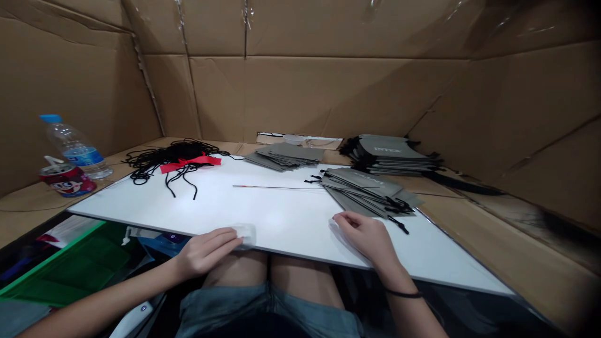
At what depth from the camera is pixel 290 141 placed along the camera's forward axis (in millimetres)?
769

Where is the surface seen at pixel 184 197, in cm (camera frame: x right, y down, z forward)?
(-29.0, 9.8, 31.1)

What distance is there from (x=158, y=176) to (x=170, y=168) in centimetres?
5.2

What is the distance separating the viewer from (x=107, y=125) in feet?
1.087

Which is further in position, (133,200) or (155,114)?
(155,114)

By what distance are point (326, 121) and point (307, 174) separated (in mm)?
353

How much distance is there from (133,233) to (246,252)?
1.472 ft

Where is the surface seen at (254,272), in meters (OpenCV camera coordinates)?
(-0.106, 0.328, 0.343)

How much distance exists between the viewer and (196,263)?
0.170m

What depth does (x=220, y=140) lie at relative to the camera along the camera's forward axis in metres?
0.684

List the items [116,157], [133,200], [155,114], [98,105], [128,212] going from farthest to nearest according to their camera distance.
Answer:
[155,114] → [116,157] → [98,105] → [133,200] → [128,212]

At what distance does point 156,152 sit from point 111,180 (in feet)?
0.723

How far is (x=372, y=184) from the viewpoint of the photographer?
51.7 cm

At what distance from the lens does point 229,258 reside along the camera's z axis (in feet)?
1.047

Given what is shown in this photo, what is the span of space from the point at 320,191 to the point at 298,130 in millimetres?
419

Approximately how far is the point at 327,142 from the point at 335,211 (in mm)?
630

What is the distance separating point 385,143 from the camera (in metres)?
0.748

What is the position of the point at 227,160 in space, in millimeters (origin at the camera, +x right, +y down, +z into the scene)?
(-275, -44, 527)

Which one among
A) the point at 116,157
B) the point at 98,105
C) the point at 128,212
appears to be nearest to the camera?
the point at 128,212

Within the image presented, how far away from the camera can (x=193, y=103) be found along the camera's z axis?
0.543 meters

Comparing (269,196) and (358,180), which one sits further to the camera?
(358,180)

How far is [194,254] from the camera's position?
0.176 meters

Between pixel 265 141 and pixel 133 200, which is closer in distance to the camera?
pixel 133 200
